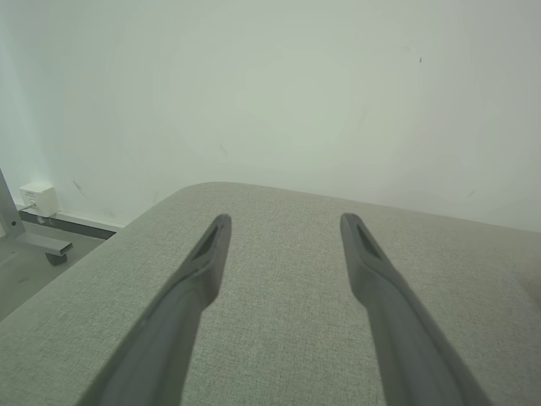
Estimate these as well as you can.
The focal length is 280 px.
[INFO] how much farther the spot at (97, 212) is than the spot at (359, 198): 23.1 cm
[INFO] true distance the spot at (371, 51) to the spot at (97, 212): 87.9 cm
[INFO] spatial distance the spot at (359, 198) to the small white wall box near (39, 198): 96.0 cm
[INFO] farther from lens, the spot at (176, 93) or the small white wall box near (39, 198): The small white wall box near (39, 198)
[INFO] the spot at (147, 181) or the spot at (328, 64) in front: The spot at (328, 64)
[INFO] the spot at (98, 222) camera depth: 89.1 cm
